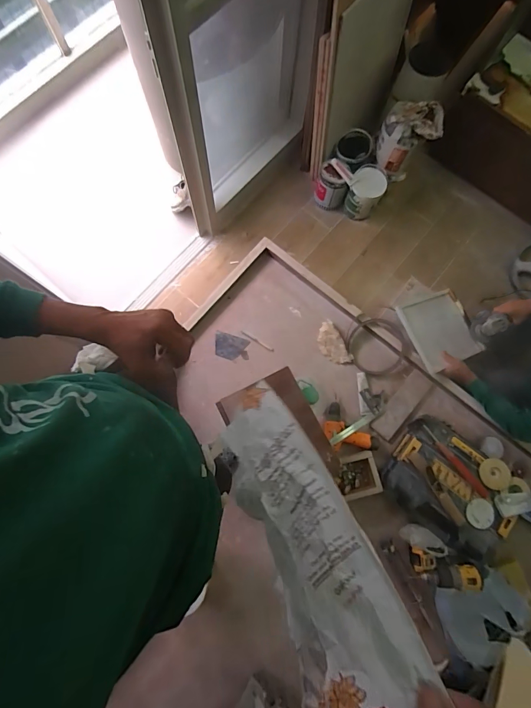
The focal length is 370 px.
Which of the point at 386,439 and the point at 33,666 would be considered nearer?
the point at 33,666

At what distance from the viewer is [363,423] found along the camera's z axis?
141.4 centimetres

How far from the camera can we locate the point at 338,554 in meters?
0.29

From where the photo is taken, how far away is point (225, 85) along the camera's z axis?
1656 millimetres

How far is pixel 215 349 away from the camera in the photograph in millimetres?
1513

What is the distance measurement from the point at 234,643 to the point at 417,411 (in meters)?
1.02

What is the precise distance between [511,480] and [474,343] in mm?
562

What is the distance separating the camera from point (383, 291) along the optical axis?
1.98 metres

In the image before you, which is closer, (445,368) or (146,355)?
(146,355)

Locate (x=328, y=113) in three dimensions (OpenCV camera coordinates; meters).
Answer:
(0.320, -1.205, 1.821)

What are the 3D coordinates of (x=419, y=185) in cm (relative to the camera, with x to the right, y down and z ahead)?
(94.9, -103.7, 225.3)

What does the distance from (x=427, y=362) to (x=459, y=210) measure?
4.130ft

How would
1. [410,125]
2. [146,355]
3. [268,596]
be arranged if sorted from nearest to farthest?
[146,355] → [268,596] → [410,125]

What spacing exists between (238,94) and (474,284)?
157.4cm

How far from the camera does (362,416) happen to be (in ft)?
4.68

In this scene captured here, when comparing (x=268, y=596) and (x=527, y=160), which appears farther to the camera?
(x=527, y=160)

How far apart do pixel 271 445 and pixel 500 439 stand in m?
1.45

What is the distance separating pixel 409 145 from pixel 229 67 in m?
0.91

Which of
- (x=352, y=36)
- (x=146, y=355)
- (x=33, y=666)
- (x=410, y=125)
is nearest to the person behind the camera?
(x=33, y=666)

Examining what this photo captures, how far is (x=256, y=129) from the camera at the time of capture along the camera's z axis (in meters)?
1.92

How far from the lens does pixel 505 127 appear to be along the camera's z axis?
5.931ft

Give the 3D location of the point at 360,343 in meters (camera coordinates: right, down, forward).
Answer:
(0.396, -0.046, 1.548)

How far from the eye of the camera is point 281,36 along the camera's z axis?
158.8cm
